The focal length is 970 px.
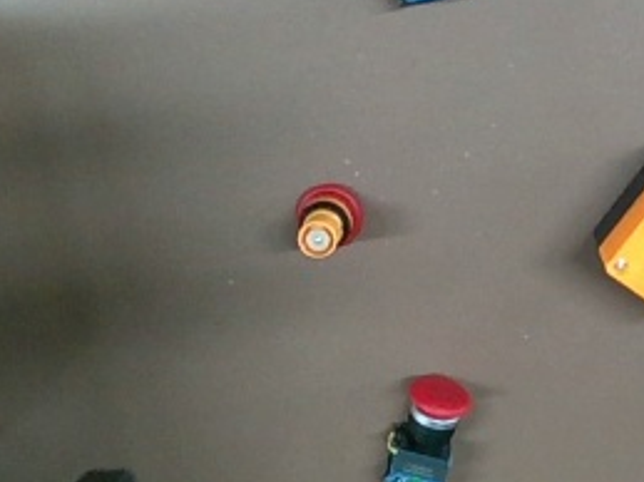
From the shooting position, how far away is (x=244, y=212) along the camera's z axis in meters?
0.575

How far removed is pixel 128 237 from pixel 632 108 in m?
0.301

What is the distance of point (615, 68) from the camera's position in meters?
0.515

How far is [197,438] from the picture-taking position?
0.626 metres

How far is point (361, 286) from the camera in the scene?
57.8cm

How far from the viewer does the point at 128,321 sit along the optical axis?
0.608 metres

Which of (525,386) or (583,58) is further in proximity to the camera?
(525,386)

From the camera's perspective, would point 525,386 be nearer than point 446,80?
No

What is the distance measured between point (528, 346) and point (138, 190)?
246mm

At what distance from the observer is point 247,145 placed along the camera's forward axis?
0.561 meters

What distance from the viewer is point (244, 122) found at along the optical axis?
55.8 centimetres

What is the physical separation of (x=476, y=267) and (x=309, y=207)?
10.3 cm

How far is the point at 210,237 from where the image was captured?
1.911 feet

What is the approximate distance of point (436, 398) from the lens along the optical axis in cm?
57.0

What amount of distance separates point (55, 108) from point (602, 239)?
0.317 meters

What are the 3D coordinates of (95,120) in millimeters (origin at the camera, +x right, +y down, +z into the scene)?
(-124, -69, 571)

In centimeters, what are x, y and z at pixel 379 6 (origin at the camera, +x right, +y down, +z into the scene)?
(3.2, -12.9, 52.5)

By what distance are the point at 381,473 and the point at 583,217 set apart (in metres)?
0.206

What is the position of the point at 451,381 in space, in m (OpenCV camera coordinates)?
(0.080, 0.085, 0.587)

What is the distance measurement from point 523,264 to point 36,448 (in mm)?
323
